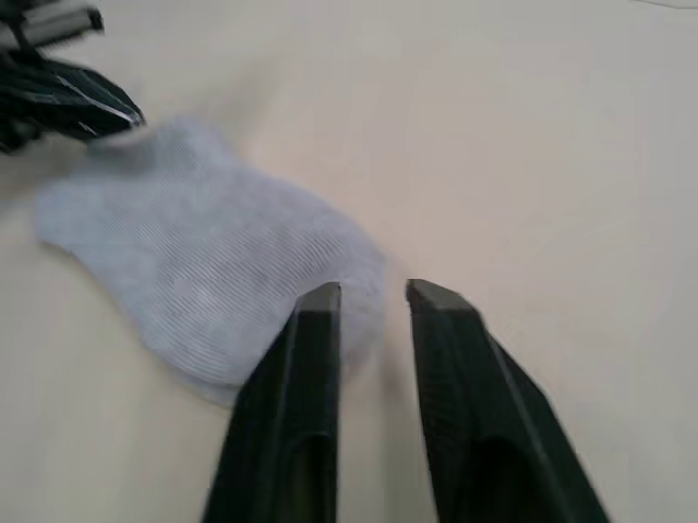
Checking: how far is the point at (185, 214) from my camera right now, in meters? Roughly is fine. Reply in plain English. The camera is separated from the point at (185, 214) by 0.17 meters.
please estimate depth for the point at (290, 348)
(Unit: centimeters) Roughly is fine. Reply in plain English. The estimated depth of the point at (290, 348) from the camera is 7 centimeters.
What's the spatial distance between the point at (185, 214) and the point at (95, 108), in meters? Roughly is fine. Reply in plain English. The distance separating the point at (185, 214) and the point at (95, 108) is roughly 0.06 meters.
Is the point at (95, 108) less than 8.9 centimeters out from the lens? Nope
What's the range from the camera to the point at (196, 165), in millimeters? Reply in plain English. Measured from the camera, the point at (196, 165) is 184 millimeters away.
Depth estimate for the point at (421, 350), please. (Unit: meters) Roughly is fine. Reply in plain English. From the viewpoint of this photo, the point at (421, 350) is 0.08 meters away.
